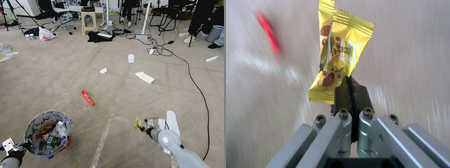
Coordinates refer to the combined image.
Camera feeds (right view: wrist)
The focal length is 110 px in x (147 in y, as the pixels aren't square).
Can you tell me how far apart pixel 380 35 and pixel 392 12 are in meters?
0.080

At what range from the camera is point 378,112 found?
34.0cm

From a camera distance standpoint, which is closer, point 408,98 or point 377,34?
point 408,98

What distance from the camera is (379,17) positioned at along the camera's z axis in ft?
1.389

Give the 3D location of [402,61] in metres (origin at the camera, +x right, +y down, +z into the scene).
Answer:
(0.200, -0.052, 0.354)

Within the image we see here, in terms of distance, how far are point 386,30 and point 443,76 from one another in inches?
7.76

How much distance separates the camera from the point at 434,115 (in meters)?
0.293

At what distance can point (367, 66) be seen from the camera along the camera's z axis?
393 mm

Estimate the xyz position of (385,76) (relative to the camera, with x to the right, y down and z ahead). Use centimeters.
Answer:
(15.1, -1.8, 36.1)

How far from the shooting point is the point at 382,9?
42.7 centimetres

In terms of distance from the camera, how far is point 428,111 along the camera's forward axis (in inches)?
11.75

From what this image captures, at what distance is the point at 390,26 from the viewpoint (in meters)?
0.401

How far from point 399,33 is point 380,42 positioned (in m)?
0.062

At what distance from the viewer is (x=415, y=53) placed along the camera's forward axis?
0.346 m

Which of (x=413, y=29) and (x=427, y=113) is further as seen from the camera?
(x=413, y=29)

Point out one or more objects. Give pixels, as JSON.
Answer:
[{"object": "small yellow foil wrapper", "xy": [338, 58]}]

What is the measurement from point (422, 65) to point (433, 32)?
0.292ft
